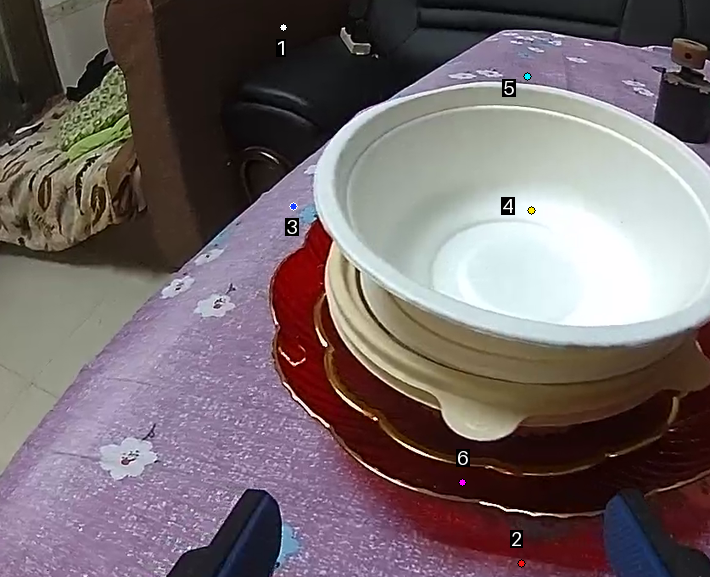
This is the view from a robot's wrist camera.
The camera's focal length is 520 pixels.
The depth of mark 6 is 13.7 cm.
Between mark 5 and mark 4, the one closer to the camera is mark 4.
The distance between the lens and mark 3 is 33.4 cm.
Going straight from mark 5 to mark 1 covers 114.7 cm.
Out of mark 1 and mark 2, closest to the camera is mark 2.
